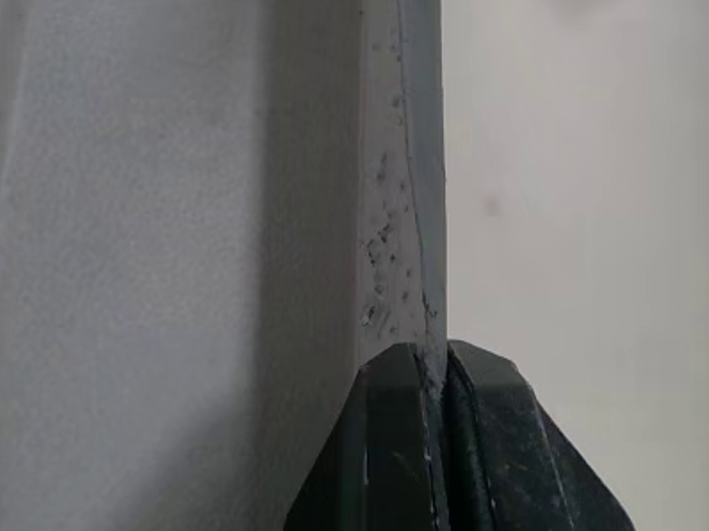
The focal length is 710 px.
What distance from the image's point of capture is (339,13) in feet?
0.43

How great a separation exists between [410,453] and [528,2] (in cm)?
10.7

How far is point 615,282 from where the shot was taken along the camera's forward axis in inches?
5.06

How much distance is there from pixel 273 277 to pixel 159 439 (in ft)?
0.10

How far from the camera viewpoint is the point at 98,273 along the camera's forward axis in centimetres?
10.9

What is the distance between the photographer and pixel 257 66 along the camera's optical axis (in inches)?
4.97

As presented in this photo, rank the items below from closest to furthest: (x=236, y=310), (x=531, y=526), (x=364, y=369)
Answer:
(x=531, y=526)
(x=364, y=369)
(x=236, y=310)

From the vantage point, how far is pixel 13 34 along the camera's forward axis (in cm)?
12.1

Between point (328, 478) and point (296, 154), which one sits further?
point (296, 154)

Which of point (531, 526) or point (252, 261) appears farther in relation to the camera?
point (252, 261)

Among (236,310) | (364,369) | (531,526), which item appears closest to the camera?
(531,526)

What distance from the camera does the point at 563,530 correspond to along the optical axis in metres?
0.06

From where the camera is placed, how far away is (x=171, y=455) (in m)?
0.10

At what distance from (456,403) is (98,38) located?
0.299 feet

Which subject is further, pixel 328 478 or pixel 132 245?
pixel 132 245

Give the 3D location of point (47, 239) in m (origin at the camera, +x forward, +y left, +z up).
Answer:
(0.110, 0.048, 0.004)

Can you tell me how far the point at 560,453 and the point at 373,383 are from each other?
2.1 centimetres

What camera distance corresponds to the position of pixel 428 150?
0.316 feet

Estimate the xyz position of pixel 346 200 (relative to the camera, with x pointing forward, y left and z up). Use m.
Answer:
(0.120, 0.001, 0.011)

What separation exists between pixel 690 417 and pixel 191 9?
0.378ft

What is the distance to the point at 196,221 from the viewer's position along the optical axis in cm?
11.5

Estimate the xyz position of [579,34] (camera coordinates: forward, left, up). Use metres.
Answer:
(0.143, -0.045, 0.046)

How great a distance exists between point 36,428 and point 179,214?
3.9 centimetres
